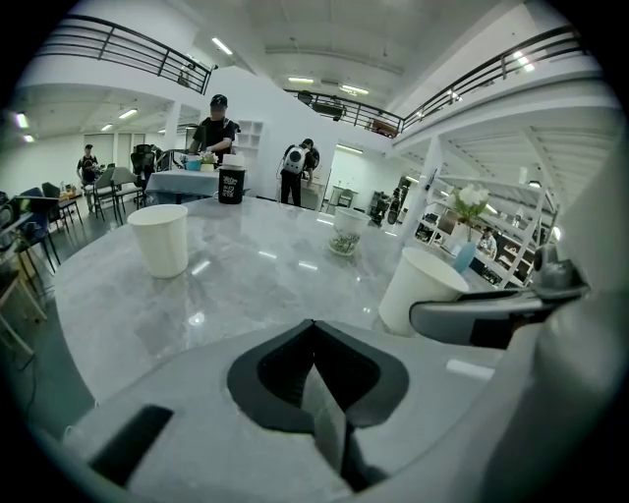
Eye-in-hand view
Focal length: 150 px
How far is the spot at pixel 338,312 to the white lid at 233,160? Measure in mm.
503mm
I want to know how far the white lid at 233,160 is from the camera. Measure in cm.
39.3cm
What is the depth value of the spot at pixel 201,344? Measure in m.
0.095m
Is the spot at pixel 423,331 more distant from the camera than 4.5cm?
Yes
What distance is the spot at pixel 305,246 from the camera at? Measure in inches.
11.9in
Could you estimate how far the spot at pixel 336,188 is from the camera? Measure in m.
5.388m
